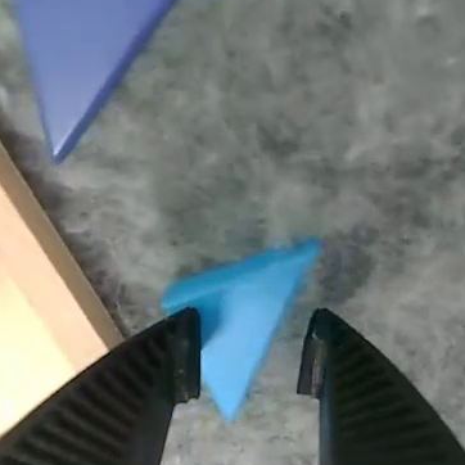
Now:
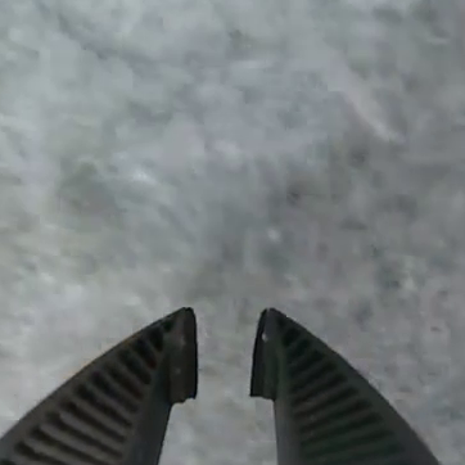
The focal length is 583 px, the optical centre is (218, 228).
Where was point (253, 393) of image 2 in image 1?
on the gripper
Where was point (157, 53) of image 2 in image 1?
[392, 163]
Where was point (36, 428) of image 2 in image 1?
on the gripper
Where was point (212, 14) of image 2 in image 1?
out of view
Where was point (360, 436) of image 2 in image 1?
on the gripper
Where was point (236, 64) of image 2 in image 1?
out of view
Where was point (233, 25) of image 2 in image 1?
out of view
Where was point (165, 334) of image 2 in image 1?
on the gripper
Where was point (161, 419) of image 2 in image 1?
on the gripper
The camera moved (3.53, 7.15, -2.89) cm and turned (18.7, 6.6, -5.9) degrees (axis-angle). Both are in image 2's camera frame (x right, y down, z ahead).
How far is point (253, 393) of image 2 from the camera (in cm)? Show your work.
Same point in image 1: it moves with the camera, so can't triangulate
Depth by eye ≈ 12.1 cm
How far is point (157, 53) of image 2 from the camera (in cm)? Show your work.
Same point in image 1: (392, 163)
Lens distortion: small
With the camera's turn undone = (392, 163) rotated by (-18.7, -6.6, 5.9) degrees = (319, 369)
Shift in y = 369 - 53 = 316 px
Pixels from centre = 369 - 228 = 141 px
Depth = (focal length * move down - pixels from centre * move ahead) / shift = (583 * 7.15 - 141 * (-2.89)) / 316 = (4168.45 - (-407.49)) / 316 = 4575.94 / 316 = 14.5 cm
